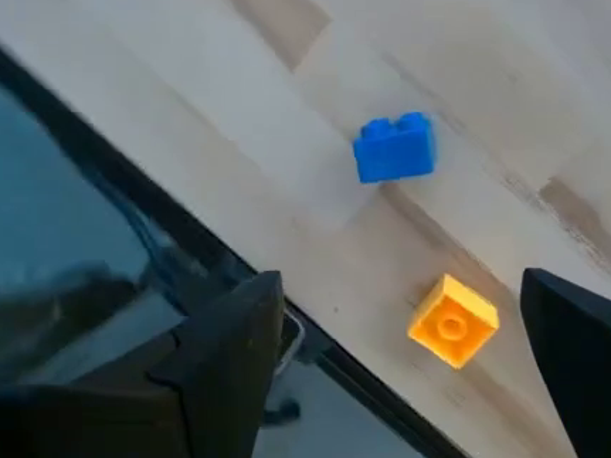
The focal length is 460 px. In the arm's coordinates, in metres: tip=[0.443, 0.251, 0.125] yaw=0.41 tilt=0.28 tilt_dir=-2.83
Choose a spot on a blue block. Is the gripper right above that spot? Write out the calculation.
Blue block: at (397, 148)
Spot straight below the gripper: (455, 168)
Gap right in the picture ≈ -0.022 m
Gap up in the picture ≈ 0.015 m
Picture right, in the arm's axes = (cos(yaw), sin(yaw)) = (cos(0.41), sin(0.41)) = (0.917, 0.399)
Picture up, in the arm's axes = (-sin(yaw), cos(yaw)) = (-0.399, 0.917)
Move = gap right * picture right + gap up * picture up = -0.022 * (0.917, 0.399) + 0.015 * (-0.399, 0.917) = (-0.026, 0.005) m
New position = tip + move = (0.443, 0.251) + (-0.026, 0.005) = (0.417, 0.256) m
Length of the move = sqrt((-0.026)^2 + 0.005^2) = 0.026 m
Lined up (within 0.02 m)? 0.026 >= 0.02, so no
